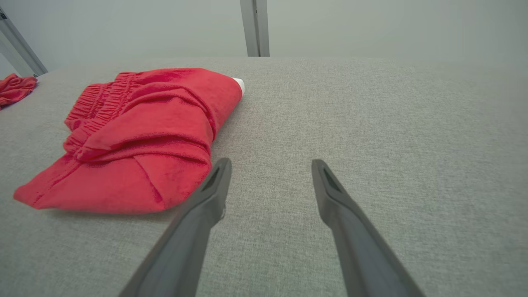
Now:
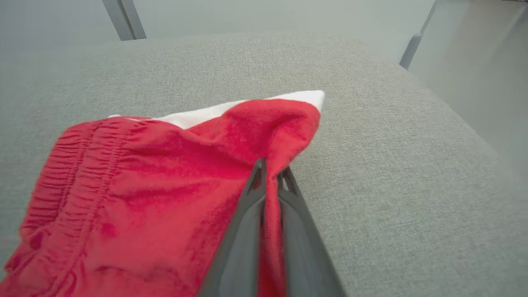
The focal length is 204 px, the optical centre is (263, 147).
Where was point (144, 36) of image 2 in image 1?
[267, 56]
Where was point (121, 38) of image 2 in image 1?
[247, 55]
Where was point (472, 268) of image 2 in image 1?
out of view
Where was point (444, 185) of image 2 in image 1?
out of view
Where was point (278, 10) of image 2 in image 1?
[407, 36]
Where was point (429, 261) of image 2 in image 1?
out of view
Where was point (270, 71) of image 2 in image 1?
[443, 105]
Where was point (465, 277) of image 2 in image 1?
out of view
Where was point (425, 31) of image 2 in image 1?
out of view
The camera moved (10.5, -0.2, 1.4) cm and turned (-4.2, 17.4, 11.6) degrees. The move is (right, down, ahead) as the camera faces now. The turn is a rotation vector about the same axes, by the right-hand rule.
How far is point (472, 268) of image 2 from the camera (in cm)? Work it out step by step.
Match in image 1: out of view, so can't triangulate
Depth by eye ≈ 11.9 cm
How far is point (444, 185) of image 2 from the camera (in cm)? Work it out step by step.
Match in image 1: out of view, so can't triangulate
Depth by eye ≈ 15.5 cm
